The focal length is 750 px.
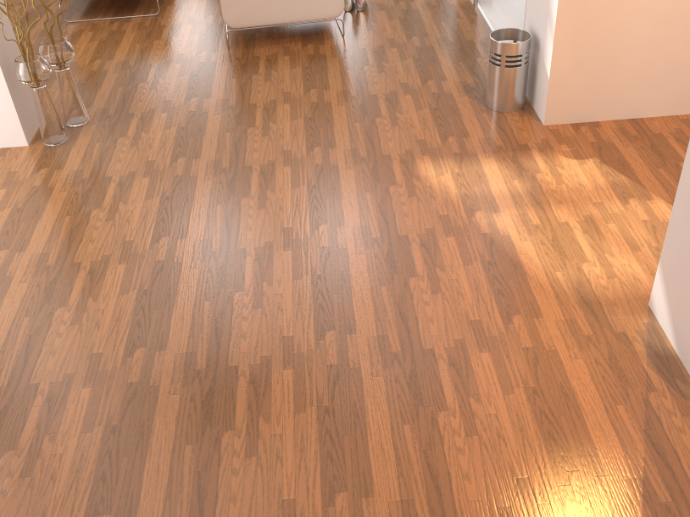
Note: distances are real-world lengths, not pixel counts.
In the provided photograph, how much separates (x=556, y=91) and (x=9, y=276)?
10.3 ft

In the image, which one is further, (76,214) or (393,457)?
(76,214)

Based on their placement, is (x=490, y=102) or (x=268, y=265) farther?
(x=490, y=102)

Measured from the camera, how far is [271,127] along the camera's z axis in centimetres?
469

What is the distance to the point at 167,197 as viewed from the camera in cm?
411

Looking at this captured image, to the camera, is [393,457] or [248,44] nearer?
[393,457]

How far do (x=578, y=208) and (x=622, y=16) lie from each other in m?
1.19

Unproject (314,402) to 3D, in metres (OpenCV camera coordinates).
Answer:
(-0.12, 0.55, 2.89)

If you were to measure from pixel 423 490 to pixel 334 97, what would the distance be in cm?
308

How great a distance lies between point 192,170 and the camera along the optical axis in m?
4.32

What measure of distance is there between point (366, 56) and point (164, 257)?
2.55 metres

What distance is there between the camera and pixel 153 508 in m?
2.56

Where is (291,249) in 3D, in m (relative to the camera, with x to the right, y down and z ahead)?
(-0.26, -0.04, 3.67)

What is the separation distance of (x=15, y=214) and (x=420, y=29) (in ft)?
11.0

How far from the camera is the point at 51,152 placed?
181 inches

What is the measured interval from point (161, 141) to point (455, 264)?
83.6 inches

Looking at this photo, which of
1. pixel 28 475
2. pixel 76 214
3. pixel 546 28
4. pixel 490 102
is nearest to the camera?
pixel 28 475

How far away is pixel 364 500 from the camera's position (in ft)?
8.32

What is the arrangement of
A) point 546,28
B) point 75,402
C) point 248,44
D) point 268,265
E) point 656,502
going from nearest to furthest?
1. point 656,502
2. point 75,402
3. point 268,265
4. point 546,28
5. point 248,44

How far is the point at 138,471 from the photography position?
2.69 metres

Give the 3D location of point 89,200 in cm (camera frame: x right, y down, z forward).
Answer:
(-139, -32, 413)

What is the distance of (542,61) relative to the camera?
445 centimetres

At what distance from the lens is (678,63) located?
4330mm
